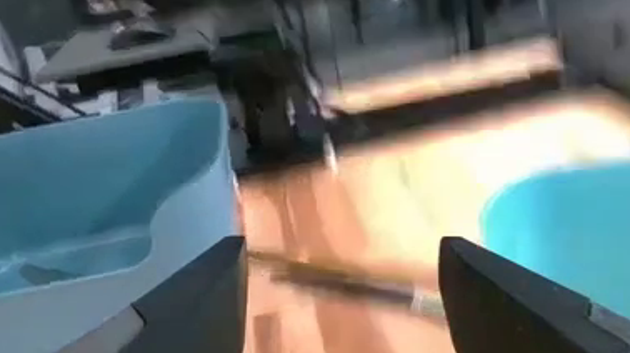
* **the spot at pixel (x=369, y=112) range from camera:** 66 cm
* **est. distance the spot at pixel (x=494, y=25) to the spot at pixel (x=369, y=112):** 292 cm
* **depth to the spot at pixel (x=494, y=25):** 327 cm
